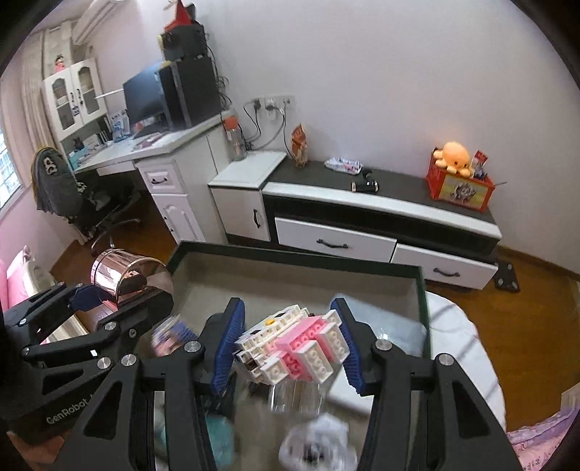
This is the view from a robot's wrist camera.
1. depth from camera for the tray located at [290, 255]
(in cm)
Maybe 23.2 cm.
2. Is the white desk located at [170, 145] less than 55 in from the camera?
Yes.
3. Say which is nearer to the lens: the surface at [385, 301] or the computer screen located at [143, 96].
The nearer one is the surface at [385, 301].
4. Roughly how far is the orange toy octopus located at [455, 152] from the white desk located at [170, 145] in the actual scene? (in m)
I'd say 1.234 m.
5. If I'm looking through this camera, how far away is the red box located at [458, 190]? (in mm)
That's 784 mm.
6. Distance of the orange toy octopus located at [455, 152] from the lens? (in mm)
I'd estimate 699 mm.
